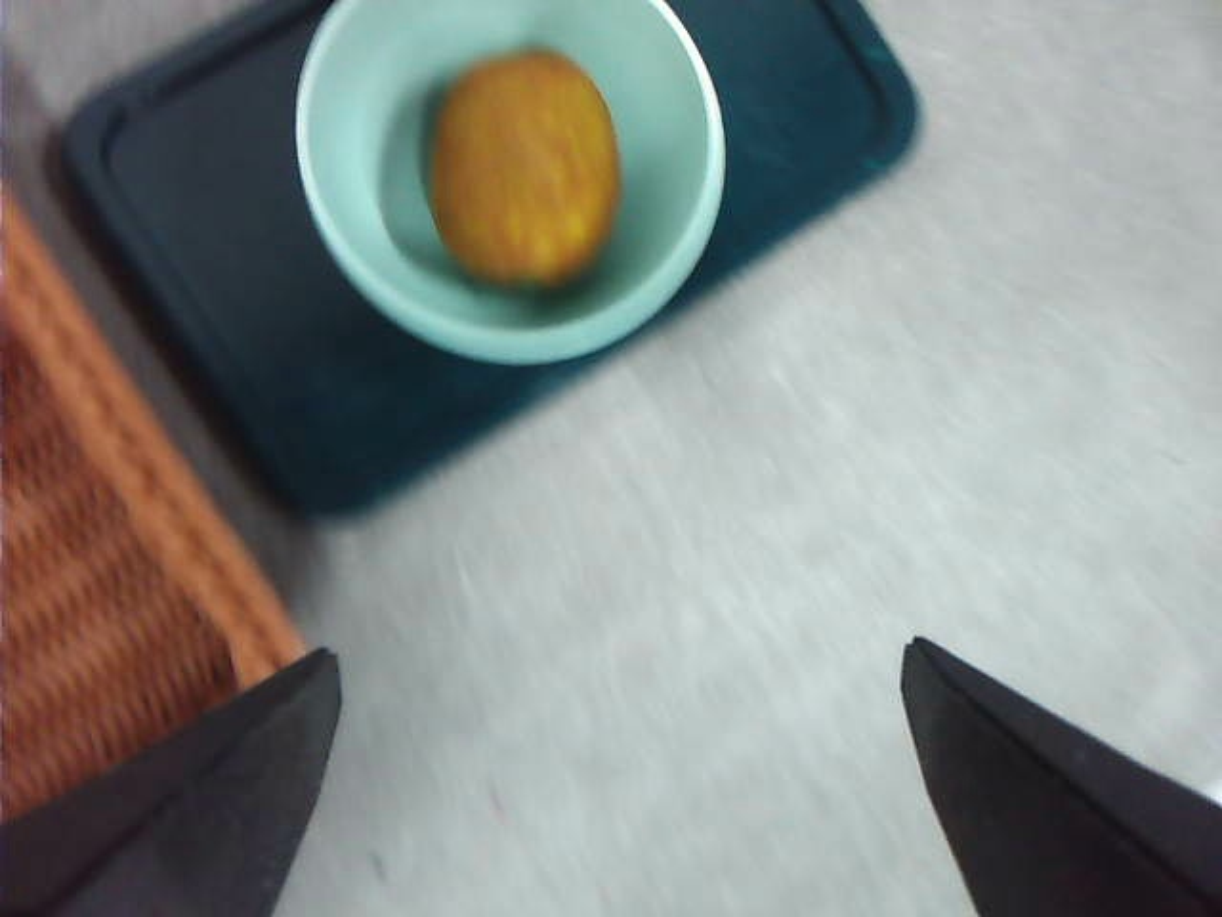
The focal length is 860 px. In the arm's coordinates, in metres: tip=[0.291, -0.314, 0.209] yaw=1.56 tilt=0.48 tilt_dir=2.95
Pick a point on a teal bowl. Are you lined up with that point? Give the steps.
Teal bowl: at (365, 115)
Where the gripper would land: (582, 604)
Error right in the image ≈ -0.069 m
Error up in the image ≈ 0.152 m
Image right, in the arm's axes = (cos(yaw), sin(yaw)) = (cos(1.56), sin(1.56)) = (0.011, 1.000)
Image up, in the arm's axes = (-sin(yaw), cos(yaw)) = (-1.000, 0.011)
Move = error right × image right + error up × image up = -0.069 × (0.011, 1.000) + 0.152 × (-1.000, 0.011) = (-0.153, -0.067) m
Goal = tip + move = (0.291, -0.314) + (-0.153, -0.067) = (0.138, -0.381) m
Distance to move = √((-0.153)² + (-0.067)²) = 0.167 m
Lined up (within 0.02 m)? 0.167 ≥ 0.02, so no
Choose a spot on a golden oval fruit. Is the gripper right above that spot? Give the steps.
Golden oval fruit: at (526, 170)
Where the gripper would land: (582, 604)
Error right in the image ≈ -0.019 m
Error up in the image ≈ 0.133 m
Image right, in the arm's axes = (cos(yaw), sin(yaw)) = (cos(1.56), sin(1.56)) = (0.011, 1.000)
Image up, in the arm's axes = (-sin(yaw), cos(yaw)) = (-1.000, 0.011)
Move = error right × image right + error up × image up = -0.019 × (0.011, 1.000) + 0.133 × (-1.000, 0.011) = (-0.133, -0.018) m
Goal = tip + move = (0.291, -0.314) + (-0.133, -0.018) = (0.158, -0.332) m
Distance to move = √((-0.133)² + (-0.018)²) = 0.134 m
Lined up (within 0.02 m)? 0.134 ≥ 0.02, so no
